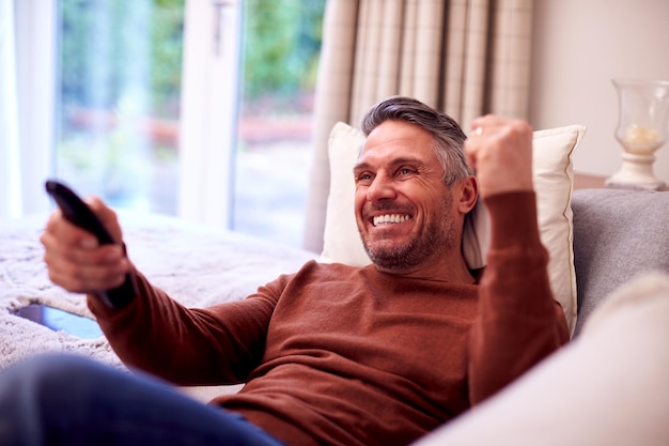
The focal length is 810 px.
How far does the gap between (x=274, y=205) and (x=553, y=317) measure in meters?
3.05

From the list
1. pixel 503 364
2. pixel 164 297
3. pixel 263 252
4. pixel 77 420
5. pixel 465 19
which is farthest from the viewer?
pixel 465 19

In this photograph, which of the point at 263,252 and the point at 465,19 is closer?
the point at 263,252

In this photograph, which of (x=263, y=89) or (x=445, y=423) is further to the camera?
(x=263, y=89)

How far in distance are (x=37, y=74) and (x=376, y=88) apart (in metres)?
2.03

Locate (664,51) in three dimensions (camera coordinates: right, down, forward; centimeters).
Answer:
(107, -56, 264)

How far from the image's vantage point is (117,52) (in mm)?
4102

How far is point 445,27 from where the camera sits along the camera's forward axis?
2.98 metres

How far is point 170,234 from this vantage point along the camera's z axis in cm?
242

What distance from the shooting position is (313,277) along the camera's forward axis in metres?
1.68

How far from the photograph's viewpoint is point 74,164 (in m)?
4.32

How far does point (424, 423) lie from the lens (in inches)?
52.5

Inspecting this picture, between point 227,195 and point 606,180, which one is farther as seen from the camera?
point 227,195

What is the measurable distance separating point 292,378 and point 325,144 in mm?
1789

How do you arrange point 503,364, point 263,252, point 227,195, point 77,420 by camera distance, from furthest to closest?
point 227,195
point 263,252
point 503,364
point 77,420

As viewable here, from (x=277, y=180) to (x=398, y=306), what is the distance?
8.81 ft

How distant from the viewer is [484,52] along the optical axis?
287 cm

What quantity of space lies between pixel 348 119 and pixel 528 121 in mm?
679

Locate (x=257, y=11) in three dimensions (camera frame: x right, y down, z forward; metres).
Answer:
(-0.37, -1.00, 3.83)

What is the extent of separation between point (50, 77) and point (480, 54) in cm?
239

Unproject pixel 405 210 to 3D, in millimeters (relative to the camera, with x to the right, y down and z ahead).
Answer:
(144, -26, 1646)

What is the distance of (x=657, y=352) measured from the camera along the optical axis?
3.25 ft

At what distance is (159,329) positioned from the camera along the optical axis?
1419 mm
